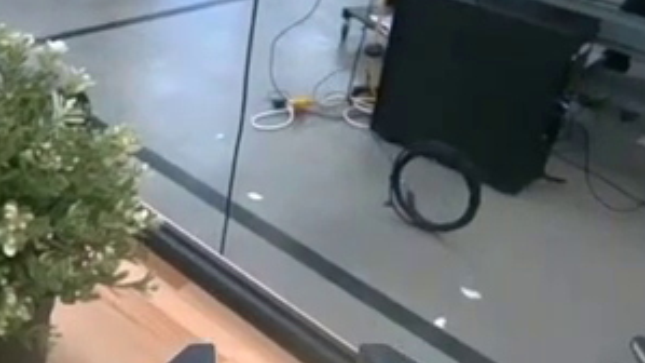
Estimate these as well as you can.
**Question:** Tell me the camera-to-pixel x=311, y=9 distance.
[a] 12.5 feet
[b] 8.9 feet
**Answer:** a

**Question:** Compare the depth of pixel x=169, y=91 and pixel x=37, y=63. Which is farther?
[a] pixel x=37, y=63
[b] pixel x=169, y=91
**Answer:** b

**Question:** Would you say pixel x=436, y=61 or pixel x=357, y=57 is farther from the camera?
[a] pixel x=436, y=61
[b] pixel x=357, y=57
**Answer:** b

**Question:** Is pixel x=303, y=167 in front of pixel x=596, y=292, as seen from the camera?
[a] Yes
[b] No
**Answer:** b

